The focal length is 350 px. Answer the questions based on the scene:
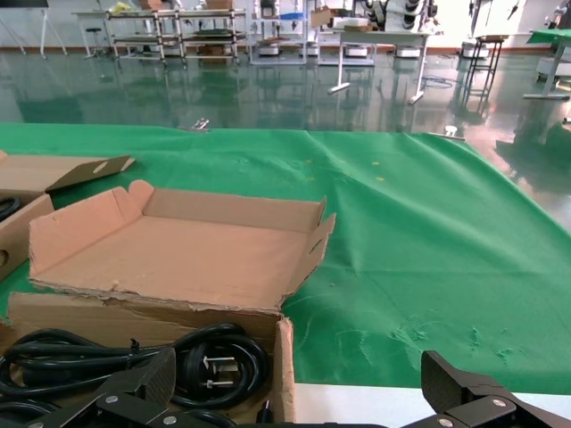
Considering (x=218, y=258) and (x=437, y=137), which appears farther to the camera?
(x=437, y=137)

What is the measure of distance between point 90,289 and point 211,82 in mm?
3890

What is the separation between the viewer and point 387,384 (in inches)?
10.01

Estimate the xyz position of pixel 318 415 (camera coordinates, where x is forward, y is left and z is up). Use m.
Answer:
(0.236, -0.021, -0.136)

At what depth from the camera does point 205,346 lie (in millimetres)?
241

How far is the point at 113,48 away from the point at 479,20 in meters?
4.772

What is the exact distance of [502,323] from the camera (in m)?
0.298

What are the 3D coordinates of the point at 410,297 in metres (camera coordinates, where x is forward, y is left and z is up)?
(0.326, -0.115, -0.076)

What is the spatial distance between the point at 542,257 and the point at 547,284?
4.6 cm

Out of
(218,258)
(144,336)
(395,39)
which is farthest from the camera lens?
(395,39)

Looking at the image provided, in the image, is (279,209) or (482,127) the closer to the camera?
(279,209)

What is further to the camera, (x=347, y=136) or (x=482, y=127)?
(x=482, y=127)

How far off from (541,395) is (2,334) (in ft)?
1.350

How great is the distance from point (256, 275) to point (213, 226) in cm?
12.3

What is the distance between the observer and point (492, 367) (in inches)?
10.35

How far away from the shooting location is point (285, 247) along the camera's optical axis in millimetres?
369

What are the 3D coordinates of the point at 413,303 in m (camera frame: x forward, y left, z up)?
(0.319, -0.116, -0.081)

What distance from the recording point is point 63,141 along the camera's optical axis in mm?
686

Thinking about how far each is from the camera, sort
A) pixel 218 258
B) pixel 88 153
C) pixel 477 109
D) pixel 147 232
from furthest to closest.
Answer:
pixel 477 109 > pixel 88 153 > pixel 147 232 > pixel 218 258

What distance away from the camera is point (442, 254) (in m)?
0.376

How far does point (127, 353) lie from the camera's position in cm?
24.2

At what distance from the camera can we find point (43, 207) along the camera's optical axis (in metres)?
0.397

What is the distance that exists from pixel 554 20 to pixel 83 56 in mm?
6055
